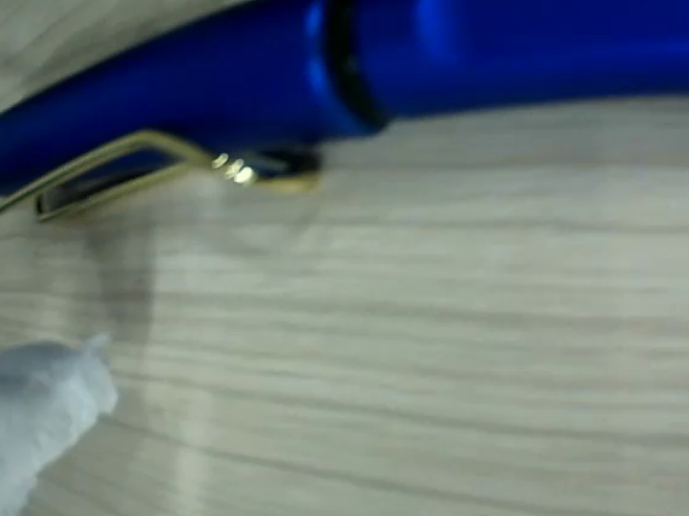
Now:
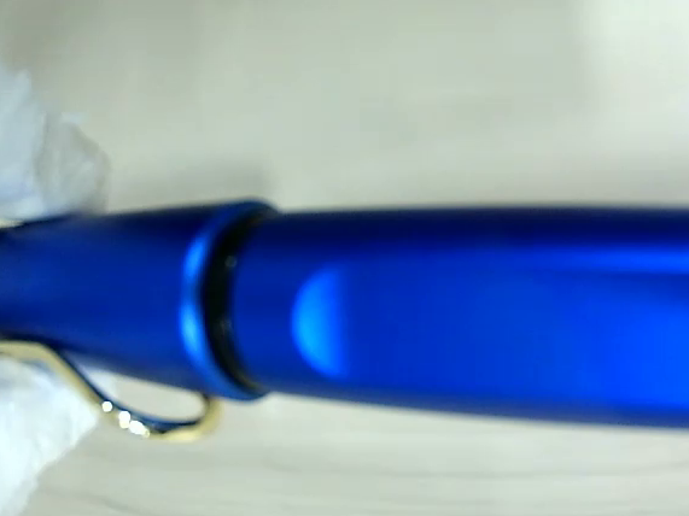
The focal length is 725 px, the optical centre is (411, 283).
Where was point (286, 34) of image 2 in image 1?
out of view
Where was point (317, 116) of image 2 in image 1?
out of view
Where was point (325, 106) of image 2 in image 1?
out of view
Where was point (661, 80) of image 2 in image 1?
out of view
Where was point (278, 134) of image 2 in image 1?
out of view
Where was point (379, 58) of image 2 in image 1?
out of view
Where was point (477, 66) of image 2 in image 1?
out of view
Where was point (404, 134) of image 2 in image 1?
out of view
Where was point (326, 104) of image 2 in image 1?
out of view
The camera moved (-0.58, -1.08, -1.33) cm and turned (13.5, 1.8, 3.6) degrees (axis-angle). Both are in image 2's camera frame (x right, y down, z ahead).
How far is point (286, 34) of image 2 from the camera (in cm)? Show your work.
Match in image 1: out of view, so can't triangulate
Depth ≈ 8.5 cm
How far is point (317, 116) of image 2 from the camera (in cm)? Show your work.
Match in image 1: out of view, so can't triangulate
Depth ≈ 8.5 cm
